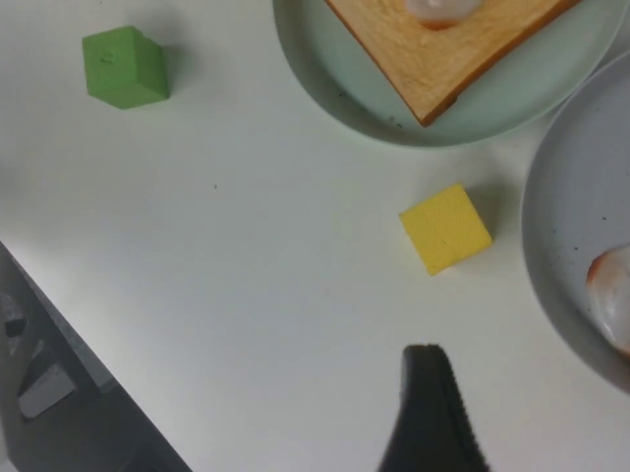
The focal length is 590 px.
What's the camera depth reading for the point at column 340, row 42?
Roughly 349 millimetres.
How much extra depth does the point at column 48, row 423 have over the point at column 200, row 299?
Roughly 228 millimetres.
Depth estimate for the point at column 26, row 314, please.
Roughly 492 millimetres.
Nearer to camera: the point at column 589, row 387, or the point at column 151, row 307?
The point at column 589, row 387.
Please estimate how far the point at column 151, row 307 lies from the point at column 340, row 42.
Roughly 198 millimetres.
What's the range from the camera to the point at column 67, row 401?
Roughly 595 millimetres.
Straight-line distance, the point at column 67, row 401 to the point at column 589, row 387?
Roughly 493 millimetres.
